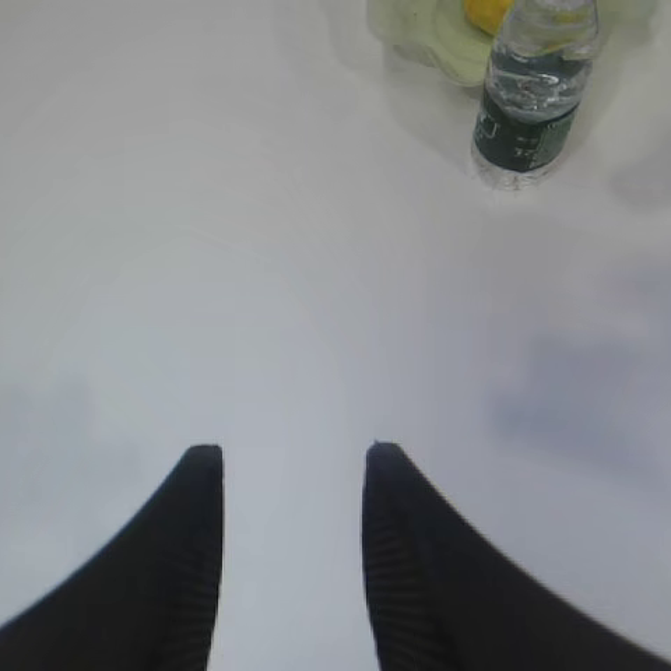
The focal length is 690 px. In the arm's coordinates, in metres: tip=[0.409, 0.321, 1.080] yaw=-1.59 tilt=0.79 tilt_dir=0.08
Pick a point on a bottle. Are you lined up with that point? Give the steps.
Bottle: pixel (548, 38)
Where the gripper would land, going straight down: (339, 581)
Gap right in the image ≈ 0.126 m
Gap up in the image ≈ 0.273 m
Image right, in the arm's axes = (cos(yaw), sin(yaw)) = (cos(-1.59), sin(-1.59)) = (-0.019, -1.000)
Image up, in the arm's axes = (-sin(yaw), cos(yaw)) = (1.000, -0.019)
Move = gap right * image right + gap up * image up = 0.126 * (-0.019, -1.000) + 0.273 * (1.000, -0.019) = (0.271, -0.131) m
Goal = tip + move = (0.409, 0.321) + (0.271, -0.131) = (0.680, 0.190) m
Distance to move = sqrt(0.271^2 + (-0.131)^2) = 0.301 m
Lined up (within 0.02 m)? 0.301 >= 0.02, so no
